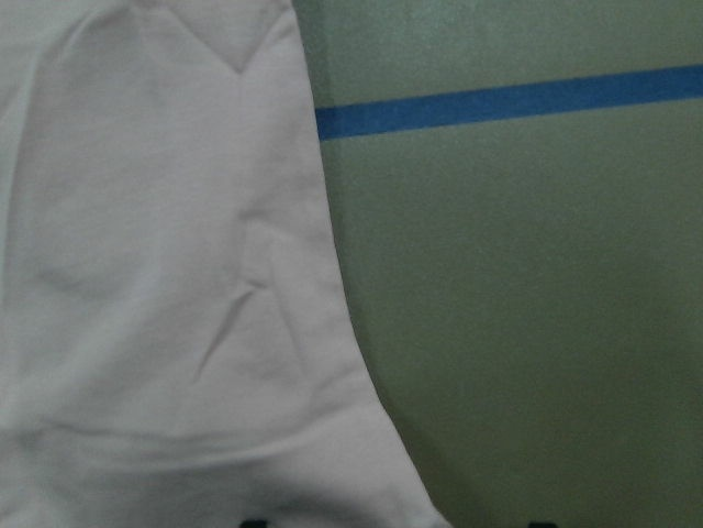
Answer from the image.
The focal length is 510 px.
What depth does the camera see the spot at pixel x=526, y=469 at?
6.0 inches
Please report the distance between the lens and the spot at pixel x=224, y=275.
5.9 inches
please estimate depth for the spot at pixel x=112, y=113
6.1 inches
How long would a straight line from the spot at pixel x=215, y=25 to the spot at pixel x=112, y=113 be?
1.6 inches
